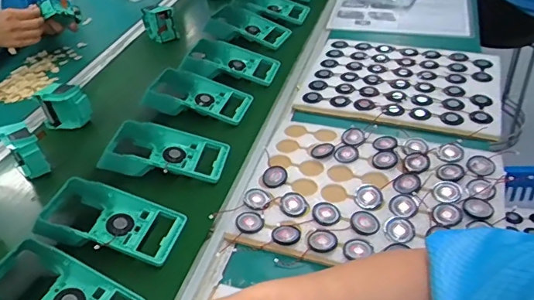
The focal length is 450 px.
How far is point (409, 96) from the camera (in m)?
0.794
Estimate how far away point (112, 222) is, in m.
0.566
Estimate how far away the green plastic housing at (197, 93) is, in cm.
80.2
